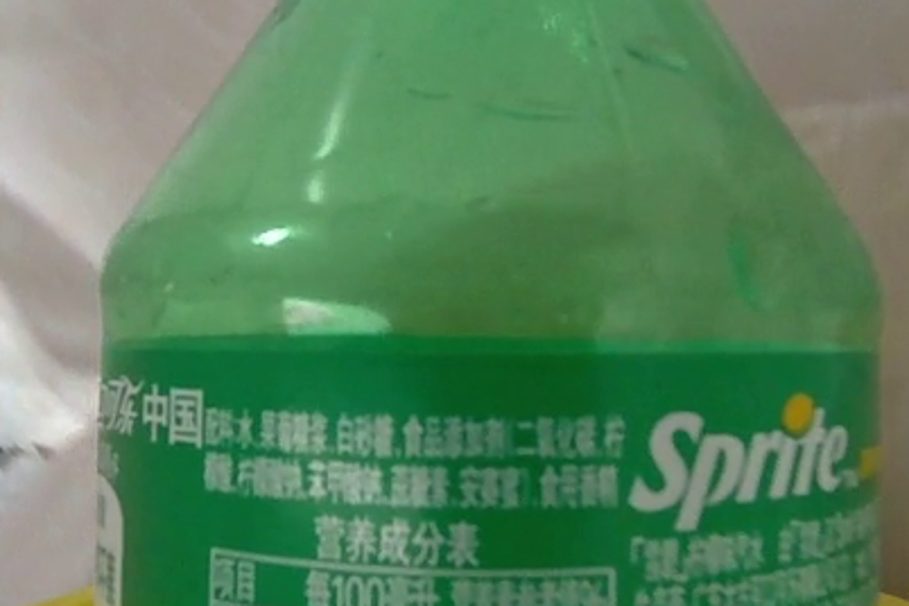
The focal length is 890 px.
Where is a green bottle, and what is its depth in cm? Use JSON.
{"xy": [489, 439], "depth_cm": 5.2}
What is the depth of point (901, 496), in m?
0.273
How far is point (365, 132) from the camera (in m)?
0.060
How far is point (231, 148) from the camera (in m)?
0.065
